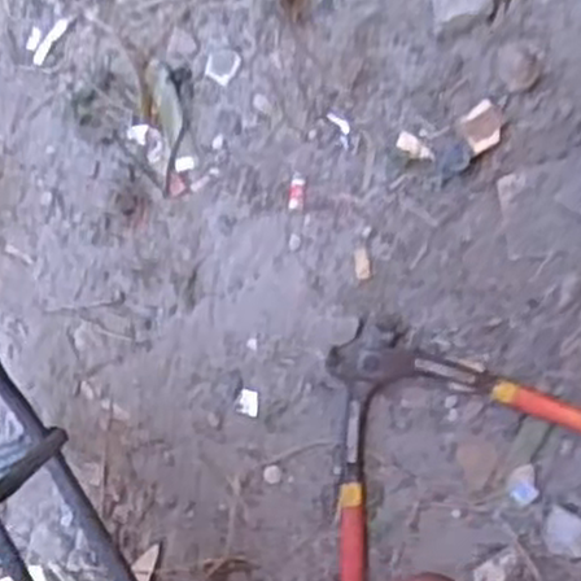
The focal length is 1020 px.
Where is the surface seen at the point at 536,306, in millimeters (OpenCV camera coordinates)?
(148, 10, 608)

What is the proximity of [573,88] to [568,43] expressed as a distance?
26mm

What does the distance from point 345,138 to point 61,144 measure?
0.173 m

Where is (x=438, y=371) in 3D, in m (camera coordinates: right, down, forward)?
(0.087, 0.048, 0.595)

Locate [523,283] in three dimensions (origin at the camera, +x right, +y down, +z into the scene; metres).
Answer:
(0.140, -0.004, 0.608)

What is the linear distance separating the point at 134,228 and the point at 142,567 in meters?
0.208

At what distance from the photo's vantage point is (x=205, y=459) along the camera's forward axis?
62.4 cm

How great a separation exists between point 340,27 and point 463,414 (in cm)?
24.2

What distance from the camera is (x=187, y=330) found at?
627 mm

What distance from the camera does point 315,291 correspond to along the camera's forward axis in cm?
62.2

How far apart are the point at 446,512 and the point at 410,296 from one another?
0.134 meters

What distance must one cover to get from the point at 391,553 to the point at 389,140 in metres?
0.249

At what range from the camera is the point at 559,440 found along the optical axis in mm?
608

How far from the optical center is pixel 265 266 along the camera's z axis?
0.624 meters

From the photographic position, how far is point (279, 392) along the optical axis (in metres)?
0.619

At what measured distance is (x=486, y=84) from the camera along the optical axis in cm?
61.0

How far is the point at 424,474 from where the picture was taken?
24.16 inches

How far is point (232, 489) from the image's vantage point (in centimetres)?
61.5
